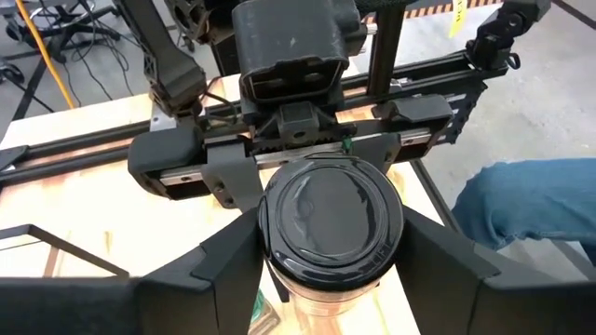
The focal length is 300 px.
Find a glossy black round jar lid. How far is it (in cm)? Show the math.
Pixel: (330, 208)
Endpoints: (331, 155), (331, 290)
Apparent size = 290 − 155 = 135 px
Real size ≈ 4.0 cm
Depth = focal length × real size ÷ apparent size = 300 × 4.0 ÷ 135 = 8.9 cm
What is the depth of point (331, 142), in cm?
18.4
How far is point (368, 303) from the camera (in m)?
0.40
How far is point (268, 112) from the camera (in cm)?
16.9
